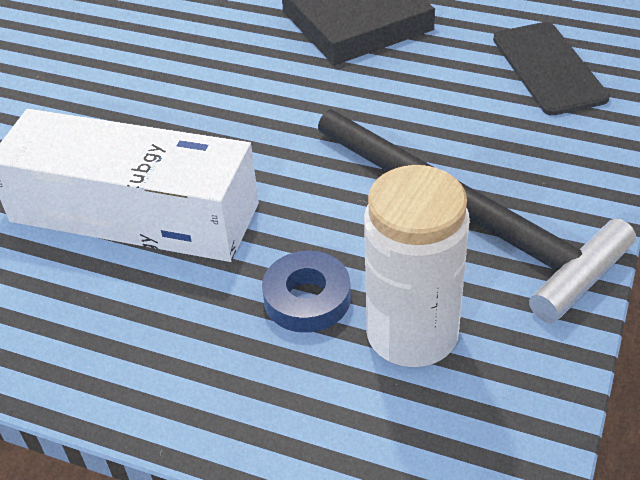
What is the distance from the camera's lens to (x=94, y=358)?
734mm

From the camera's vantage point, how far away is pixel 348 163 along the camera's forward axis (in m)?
0.876

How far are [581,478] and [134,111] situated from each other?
1.818ft

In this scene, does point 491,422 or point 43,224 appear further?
point 43,224

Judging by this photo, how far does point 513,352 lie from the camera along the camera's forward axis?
719 millimetres

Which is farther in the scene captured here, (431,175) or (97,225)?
(97,225)

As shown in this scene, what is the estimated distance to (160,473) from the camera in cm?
66.2

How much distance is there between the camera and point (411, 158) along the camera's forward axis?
0.839 meters

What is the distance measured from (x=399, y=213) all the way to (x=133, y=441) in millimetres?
255

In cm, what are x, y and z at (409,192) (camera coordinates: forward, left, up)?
(63.1, -6.0, 3.2)

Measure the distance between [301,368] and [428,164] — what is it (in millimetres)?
229

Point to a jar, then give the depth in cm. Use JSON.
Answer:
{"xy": [415, 264], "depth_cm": 62.5}

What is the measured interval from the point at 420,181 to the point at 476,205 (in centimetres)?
17.2

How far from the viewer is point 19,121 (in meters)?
0.827

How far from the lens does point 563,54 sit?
96.3cm

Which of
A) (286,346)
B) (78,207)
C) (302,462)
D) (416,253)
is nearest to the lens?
(416,253)

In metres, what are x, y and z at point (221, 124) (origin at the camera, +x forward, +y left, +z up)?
(0.924, 0.096, 0.113)

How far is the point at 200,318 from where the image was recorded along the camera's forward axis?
0.757 m
